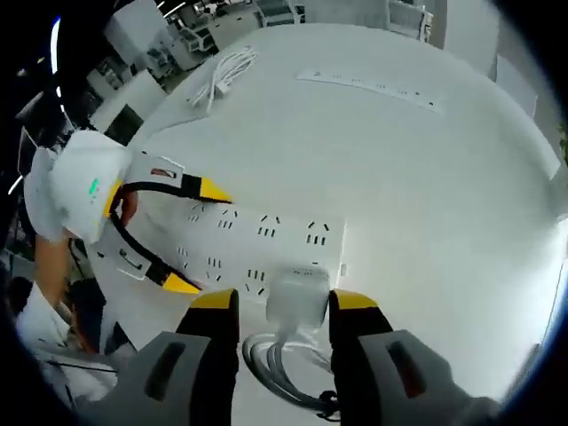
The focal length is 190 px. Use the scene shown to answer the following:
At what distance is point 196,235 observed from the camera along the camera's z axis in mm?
185

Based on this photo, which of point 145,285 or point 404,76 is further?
point 404,76

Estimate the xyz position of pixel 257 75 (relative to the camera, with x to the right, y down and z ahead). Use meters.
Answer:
(-0.059, -0.303, 0.336)

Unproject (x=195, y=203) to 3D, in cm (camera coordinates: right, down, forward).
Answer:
(-10.6, -0.9, 20.7)

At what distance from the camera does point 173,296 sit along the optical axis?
19.4cm

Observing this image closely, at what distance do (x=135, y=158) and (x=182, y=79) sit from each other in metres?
3.525

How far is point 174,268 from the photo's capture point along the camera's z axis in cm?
18.5

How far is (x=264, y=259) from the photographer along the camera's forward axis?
0.527 feet

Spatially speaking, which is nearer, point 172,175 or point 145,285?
point 172,175

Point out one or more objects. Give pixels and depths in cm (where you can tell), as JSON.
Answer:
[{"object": "coiled white cable", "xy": [222, 71]}, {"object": "power strip", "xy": [257, 239], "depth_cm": 17.0}, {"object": "table", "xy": [426, 195], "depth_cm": 17.4}, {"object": "charger", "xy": [301, 297], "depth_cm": 10.6}]

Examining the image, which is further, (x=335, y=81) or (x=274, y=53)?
(x=274, y=53)

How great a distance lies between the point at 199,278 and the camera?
17.2 centimetres

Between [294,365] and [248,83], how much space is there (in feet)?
1.552

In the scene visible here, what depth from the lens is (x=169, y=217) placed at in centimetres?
21.3

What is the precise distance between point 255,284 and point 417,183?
0.211 meters

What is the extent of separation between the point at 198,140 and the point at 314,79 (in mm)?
243

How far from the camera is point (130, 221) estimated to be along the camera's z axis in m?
0.263

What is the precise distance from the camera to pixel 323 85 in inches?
10.88
